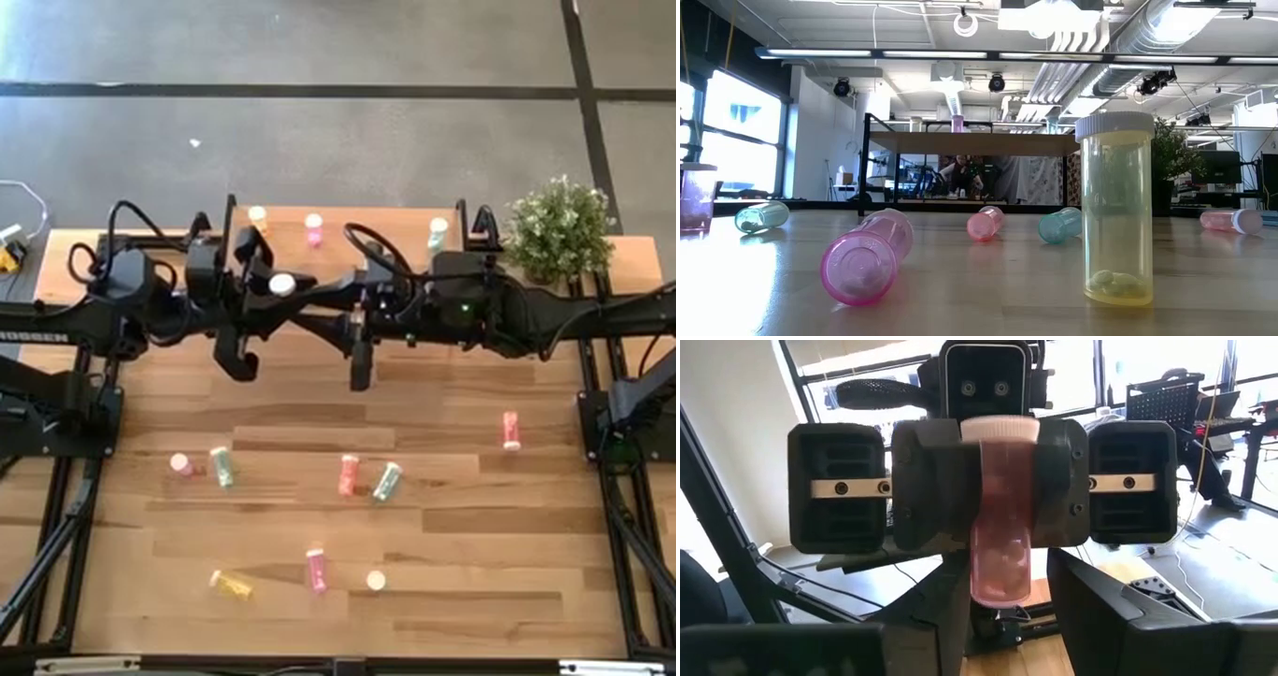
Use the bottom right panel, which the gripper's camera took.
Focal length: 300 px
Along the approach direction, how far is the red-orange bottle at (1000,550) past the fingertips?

approx. 0.3 in

